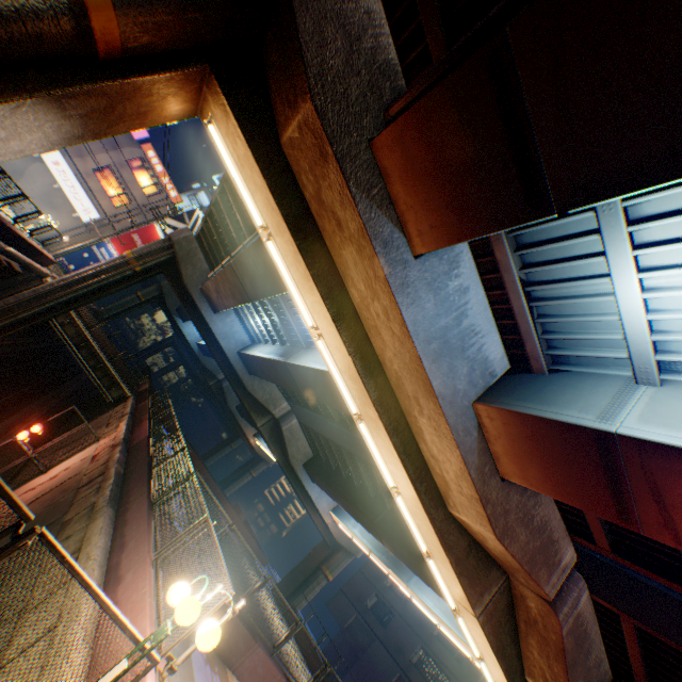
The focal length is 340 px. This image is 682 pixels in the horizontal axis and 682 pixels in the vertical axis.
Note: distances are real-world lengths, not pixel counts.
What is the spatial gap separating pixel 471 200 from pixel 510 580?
36.2ft

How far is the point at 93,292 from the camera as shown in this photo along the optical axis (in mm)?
22797

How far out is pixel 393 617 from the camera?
116 feet

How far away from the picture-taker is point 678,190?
432 centimetres

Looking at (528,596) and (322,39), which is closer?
(322,39)

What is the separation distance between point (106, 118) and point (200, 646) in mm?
7987

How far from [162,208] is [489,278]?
36.3 m

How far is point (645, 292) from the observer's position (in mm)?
5180

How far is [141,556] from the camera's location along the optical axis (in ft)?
22.5

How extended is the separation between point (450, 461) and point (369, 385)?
247cm

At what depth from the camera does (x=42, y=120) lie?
5223 millimetres

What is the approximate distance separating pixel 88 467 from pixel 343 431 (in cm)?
1482

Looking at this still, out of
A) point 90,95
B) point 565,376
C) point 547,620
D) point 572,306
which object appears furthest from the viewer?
point 547,620

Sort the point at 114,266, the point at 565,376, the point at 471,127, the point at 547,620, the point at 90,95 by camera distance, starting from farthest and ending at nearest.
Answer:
the point at 114,266 > the point at 547,620 > the point at 565,376 > the point at 90,95 > the point at 471,127

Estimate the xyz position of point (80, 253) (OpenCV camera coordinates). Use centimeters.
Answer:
(-2420, -817, 3167)

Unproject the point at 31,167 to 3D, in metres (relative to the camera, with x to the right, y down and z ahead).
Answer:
(-26.70, -14.93, 29.41)

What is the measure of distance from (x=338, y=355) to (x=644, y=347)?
17.8 ft

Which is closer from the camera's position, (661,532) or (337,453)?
(661,532)

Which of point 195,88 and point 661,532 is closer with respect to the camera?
point 661,532

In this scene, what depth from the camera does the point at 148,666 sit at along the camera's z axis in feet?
14.2

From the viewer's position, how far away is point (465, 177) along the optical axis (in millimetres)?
4855

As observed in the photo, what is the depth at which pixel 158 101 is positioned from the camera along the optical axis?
6.09m

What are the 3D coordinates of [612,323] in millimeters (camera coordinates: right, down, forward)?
(4654, -302, 5852)
